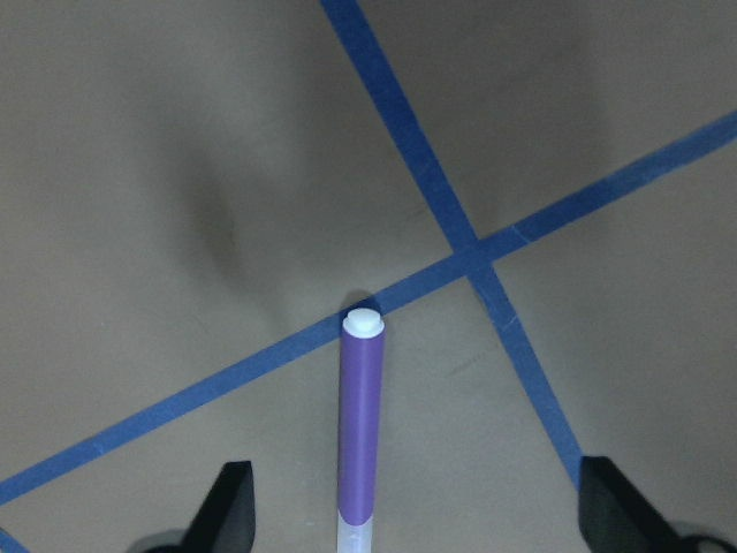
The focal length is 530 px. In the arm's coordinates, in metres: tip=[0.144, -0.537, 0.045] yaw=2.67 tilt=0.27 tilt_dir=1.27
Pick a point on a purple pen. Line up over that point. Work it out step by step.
Purple pen: pixel (362, 336)
Spot straight below the gripper: (396, 370)
Error right in the image ~ -0.014 m
Error up in the image ~ 0.022 m
Image right, in the arm's axes = (cos(yaw), sin(yaw)) = (cos(2.67), sin(2.67)) = (-0.891, 0.454)
Image up, in the arm's axes = (-sin(yaw), cos(yaw)) = (-0.454, -0.891)
Move = error right * image right + error up * image up = -0.014 * (-0.891, 0.454) + 0.022 * (-0.454, -0.891) = (0.002, -0.026) m
New position = tip + move = (0.144, -0.537) + (0.002, -0.026) = (0.146, -0.563) m
Length of the move = sqrt(0.002**2 + (-0.026)**2) = 0.026 m
Lined up before moving (within 0.02 m)? 0.026 >= 0.02, so no
